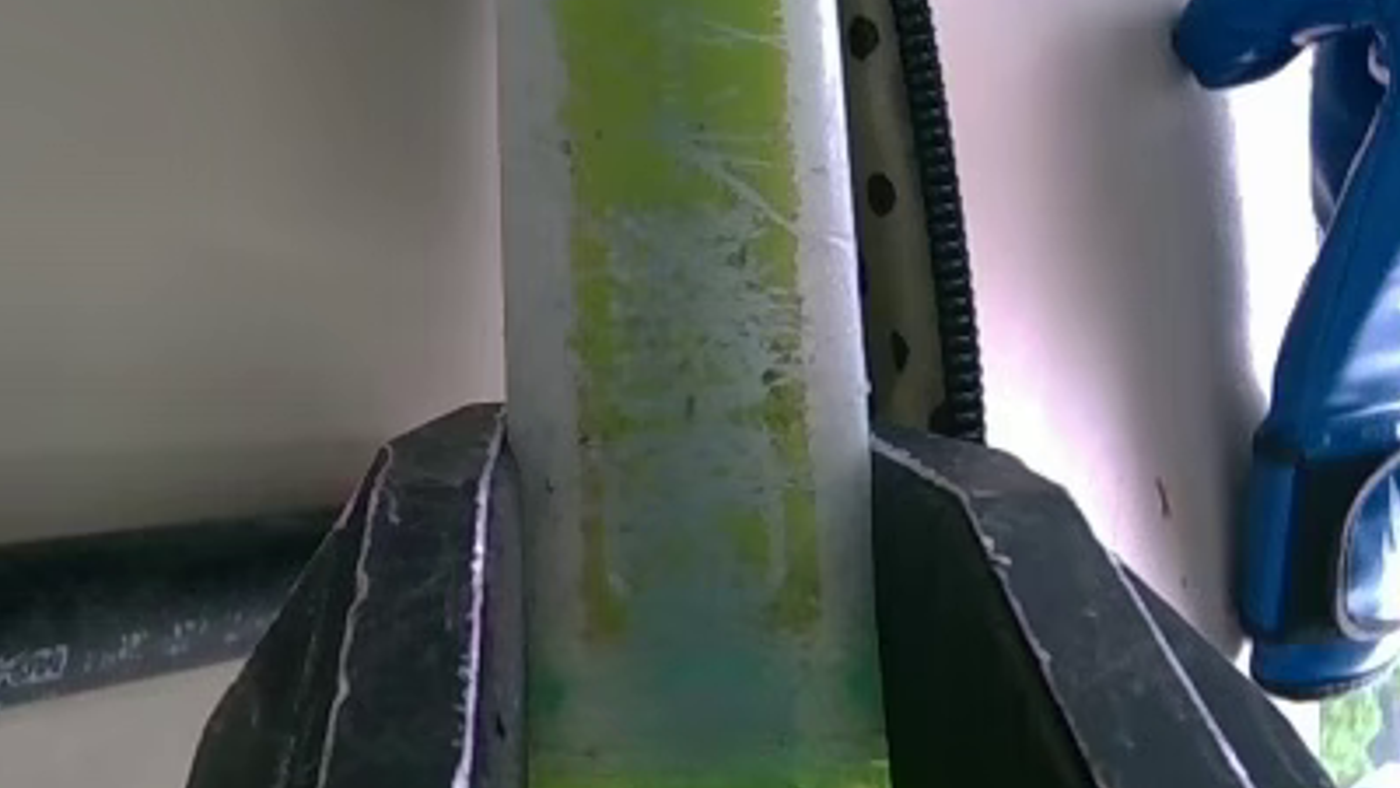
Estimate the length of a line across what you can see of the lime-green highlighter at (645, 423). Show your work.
Real span ~ 2.3 cm
Opposite edges: (508, 428), (862, 416)
Span in the image = sqrt((862 - 508)**2 + (428 - 416)**2) = 354 px
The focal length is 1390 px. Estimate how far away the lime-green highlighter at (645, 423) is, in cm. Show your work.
Distance = focal length * real span / span in the image = 1390 * 2.3 / 354 = 9.0 cm
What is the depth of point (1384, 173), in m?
0.39
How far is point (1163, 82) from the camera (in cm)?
45.9
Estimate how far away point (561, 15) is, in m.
0.09
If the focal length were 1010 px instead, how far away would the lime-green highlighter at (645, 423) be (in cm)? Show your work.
Distance = focal length * real span / span in the image = 1010 * 2.3 / 354 = 6.6 cm
